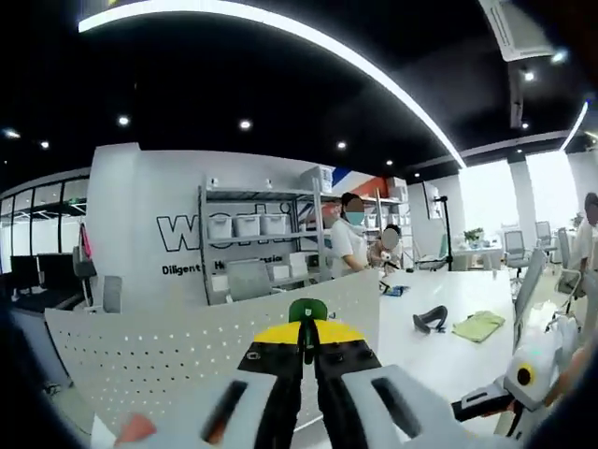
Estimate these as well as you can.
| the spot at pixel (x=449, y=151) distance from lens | 2.91 m. |
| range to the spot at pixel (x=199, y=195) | 2.35 m. |
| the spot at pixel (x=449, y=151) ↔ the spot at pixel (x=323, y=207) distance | 2.86 m. |
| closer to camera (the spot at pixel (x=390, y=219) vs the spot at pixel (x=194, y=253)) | The spot at pixel (x=194, y=253). |
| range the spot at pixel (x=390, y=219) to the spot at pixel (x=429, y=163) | 2.00 m. |
